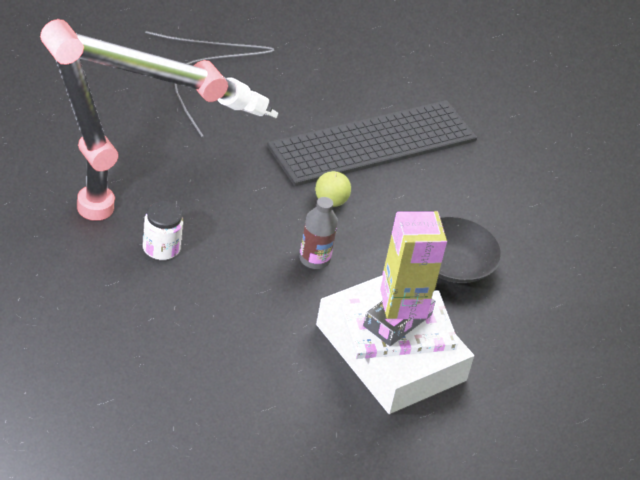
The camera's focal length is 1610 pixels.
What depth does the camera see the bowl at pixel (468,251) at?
3.16 m or so.

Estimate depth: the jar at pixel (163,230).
Roughly 2.99 m.

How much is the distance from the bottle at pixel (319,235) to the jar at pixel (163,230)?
It's about 0.29 m.

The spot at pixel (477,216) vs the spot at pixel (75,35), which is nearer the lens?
The spot at pixel (75,35), by the look of it.

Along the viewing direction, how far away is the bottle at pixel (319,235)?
I'd estimate 3.02 m.

